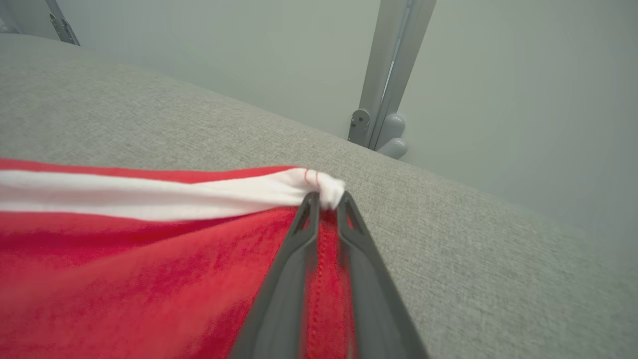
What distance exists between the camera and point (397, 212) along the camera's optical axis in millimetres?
133

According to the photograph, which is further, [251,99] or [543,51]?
[251,99]

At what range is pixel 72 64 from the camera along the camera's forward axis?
0.224 metres

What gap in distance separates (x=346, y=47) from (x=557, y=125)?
0.322 meters

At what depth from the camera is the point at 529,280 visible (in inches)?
4.27

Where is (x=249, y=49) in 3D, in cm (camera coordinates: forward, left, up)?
(46.7, 13.1, 24.5)

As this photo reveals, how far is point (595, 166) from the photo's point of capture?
1.098 ft

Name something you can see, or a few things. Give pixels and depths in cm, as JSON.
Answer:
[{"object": "metal post", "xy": [384, 94], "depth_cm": 41.7}]

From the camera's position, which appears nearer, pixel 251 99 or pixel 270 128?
pixel 270 128

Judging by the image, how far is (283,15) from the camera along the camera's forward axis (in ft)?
1.312

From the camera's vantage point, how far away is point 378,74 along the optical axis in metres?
0.395

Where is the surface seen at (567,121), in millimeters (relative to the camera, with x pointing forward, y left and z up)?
(319, -337, 76)

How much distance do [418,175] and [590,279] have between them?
10.2 cm

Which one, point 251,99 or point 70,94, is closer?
point 70,94

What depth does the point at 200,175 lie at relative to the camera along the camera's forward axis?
5.00 inches

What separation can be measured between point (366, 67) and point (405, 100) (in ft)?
0.281

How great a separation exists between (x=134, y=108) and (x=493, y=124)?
1.455 feet

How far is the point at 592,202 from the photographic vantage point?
0.363 meters
